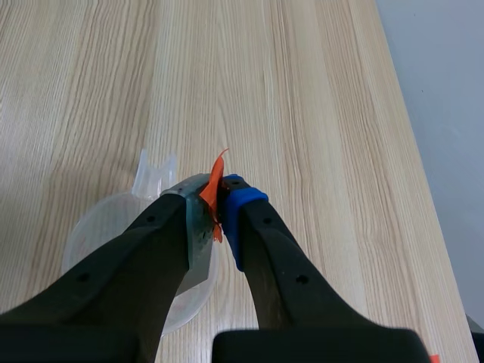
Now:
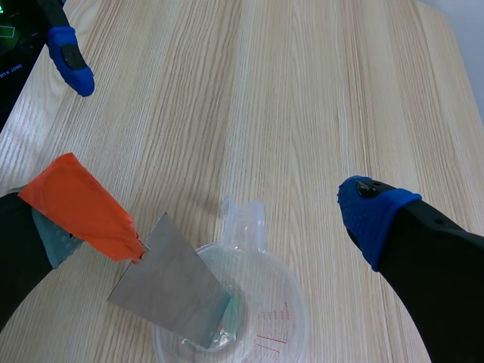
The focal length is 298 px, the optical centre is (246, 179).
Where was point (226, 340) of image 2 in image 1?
hidden
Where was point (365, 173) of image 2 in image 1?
[290, 130]
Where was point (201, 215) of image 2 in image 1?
[127, 178]
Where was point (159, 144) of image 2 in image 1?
[80, 111]
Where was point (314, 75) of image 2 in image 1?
[240, 41]
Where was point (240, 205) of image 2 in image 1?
[166, 166]
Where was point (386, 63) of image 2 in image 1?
[310, 29]
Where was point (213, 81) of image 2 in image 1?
[135, 48]
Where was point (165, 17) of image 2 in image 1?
out of view
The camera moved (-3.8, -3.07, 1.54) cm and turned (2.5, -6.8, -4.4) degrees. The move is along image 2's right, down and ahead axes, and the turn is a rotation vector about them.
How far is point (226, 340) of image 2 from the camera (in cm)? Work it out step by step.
Match in image 1: hidden, so can't triangulate
Estimated depth ≈ 24.7 cm
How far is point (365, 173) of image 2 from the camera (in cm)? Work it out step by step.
Match in image 1: (290, 130)
Lens distortion: small
Without the rotation = (290, 130) rotated by (-2.5, 6.8, 4.4) degrees = (330, 147)
Shift in x = 330 - 365 = -35 px
Pixels from centre = 330 - 246 = 84 px
Depth = (focal length * move right - pixels from centre * move ahead) / shift = (298 * (-3.8) - 84 * 1.54) / (-35) = (-1132.4 - 129.36) / (-35) = -1261.76 / (-35) = 36.1 cm
